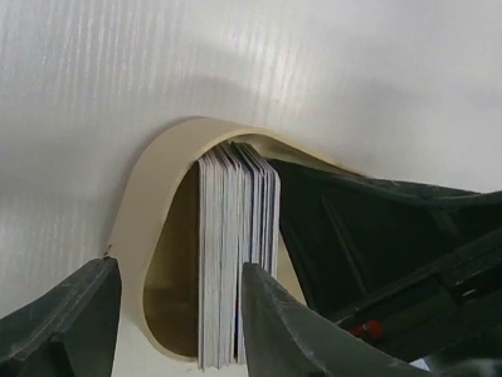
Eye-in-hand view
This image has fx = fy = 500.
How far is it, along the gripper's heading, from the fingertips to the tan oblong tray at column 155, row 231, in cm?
2.6 cm along the approach axis.
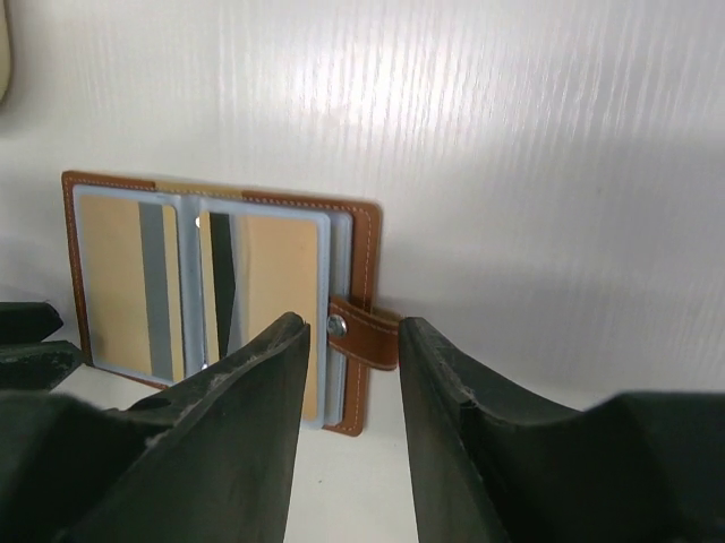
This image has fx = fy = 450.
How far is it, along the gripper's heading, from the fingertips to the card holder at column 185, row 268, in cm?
5.0 cm along the approach axis.
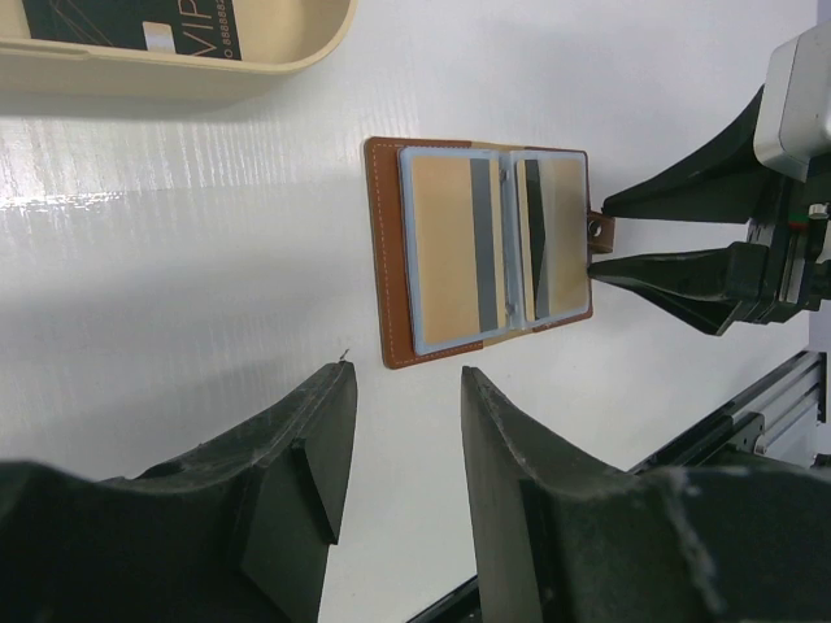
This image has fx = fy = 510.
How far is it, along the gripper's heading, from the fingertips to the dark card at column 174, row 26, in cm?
9.7 cm along the approach axis.
